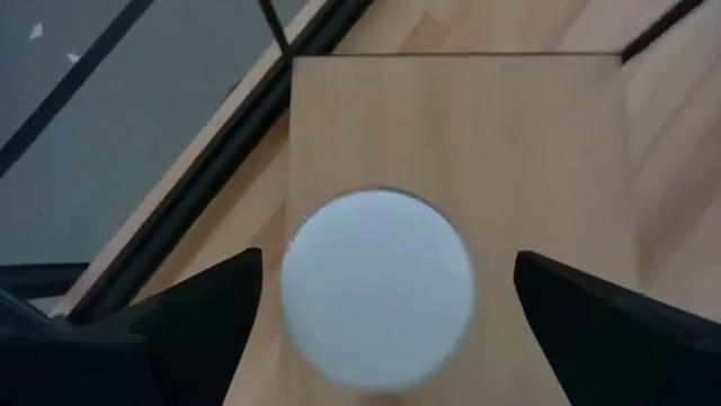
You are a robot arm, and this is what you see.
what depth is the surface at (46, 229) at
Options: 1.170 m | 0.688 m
1.170 m

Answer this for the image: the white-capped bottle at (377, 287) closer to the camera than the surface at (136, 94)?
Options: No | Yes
Yes

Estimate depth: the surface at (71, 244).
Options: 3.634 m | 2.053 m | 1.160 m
1.160 m

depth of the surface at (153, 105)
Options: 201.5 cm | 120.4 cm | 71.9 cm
120.4 cm

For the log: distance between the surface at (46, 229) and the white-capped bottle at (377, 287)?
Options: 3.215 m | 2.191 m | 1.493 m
1.493 m

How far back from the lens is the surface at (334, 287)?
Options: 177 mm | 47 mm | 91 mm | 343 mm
91 mm

